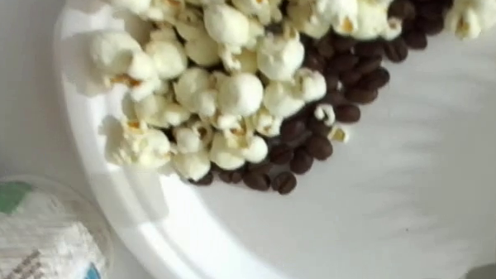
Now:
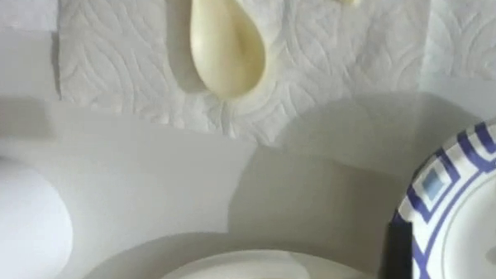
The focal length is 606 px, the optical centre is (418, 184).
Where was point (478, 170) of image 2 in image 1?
out of view
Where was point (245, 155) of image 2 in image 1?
out of view
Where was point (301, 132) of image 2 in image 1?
out of view
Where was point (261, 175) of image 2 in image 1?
out of view
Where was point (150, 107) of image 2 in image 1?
out of view
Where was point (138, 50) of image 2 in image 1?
out of view
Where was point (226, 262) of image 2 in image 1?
out of view
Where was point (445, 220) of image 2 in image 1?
out of view
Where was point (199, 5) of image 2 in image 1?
out of view
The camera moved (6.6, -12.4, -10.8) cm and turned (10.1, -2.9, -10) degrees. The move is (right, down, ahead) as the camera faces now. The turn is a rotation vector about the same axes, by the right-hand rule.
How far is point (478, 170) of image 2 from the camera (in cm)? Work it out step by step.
Same point in image 1: out of view, so can't triangulate
Estimated depth: about 26.2 cm
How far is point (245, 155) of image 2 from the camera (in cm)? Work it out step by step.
Same point in image 1: out of view, so can't triangulate
Estimated depth: about 30.1 cm
